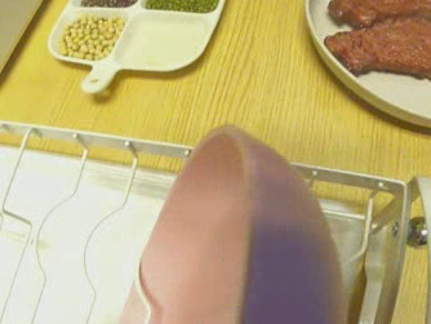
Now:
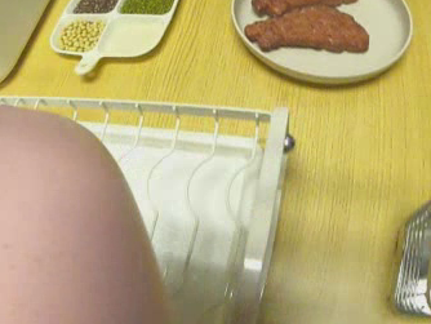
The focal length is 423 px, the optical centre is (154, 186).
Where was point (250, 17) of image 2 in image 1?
[328, 26]
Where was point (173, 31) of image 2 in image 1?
[220, 38]
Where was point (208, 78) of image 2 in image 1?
[272, 108]
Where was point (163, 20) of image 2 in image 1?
[205, 21]
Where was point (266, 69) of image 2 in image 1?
[354, 100]
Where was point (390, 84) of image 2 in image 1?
out of view
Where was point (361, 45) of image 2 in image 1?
out of view
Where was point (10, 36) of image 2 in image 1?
out of view
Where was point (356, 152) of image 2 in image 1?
out of view
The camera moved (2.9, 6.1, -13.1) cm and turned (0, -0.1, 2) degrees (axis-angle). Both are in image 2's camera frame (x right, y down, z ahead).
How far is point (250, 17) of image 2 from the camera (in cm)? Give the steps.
Same point in image 1: (328, 26)
Lens distortion: too large to triangulate
Estimated depth ≈ 43.6 cm
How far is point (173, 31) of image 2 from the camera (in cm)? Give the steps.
Same point in image 1: (220, 38)
Lens distortion: too large to triangulate
Estimated depth ≈ 47.0 cm
